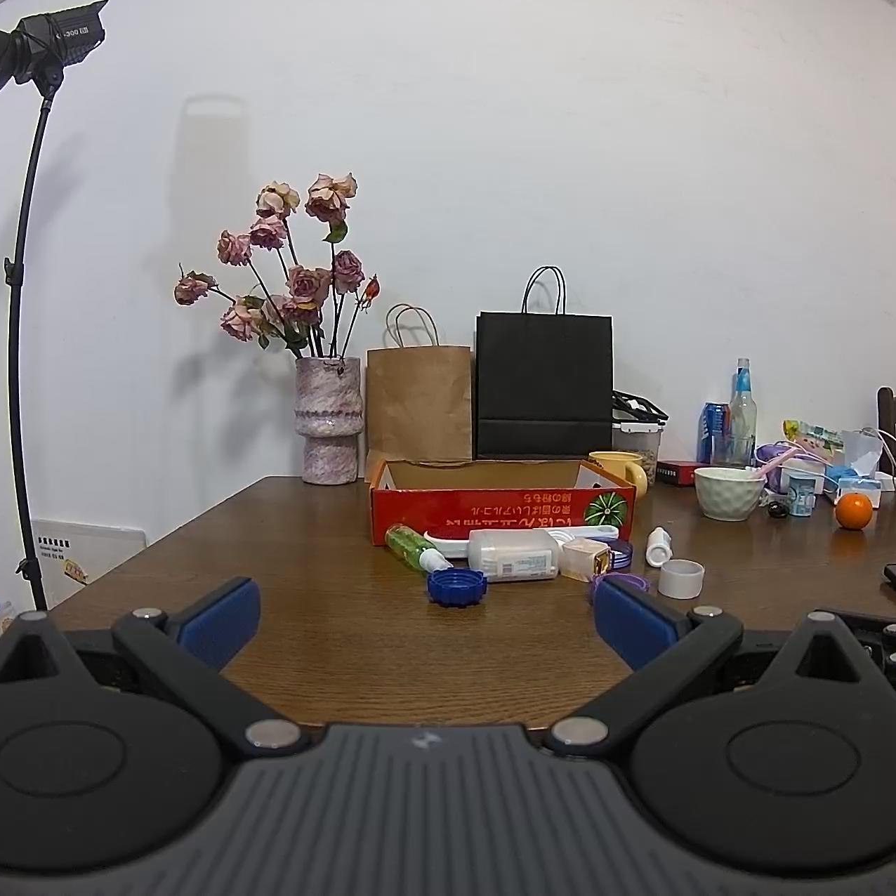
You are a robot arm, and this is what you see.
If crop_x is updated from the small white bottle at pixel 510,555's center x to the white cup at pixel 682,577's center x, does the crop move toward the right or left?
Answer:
Right.
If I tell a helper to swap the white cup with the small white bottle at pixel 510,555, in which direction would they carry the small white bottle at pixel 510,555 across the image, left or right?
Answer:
Right.
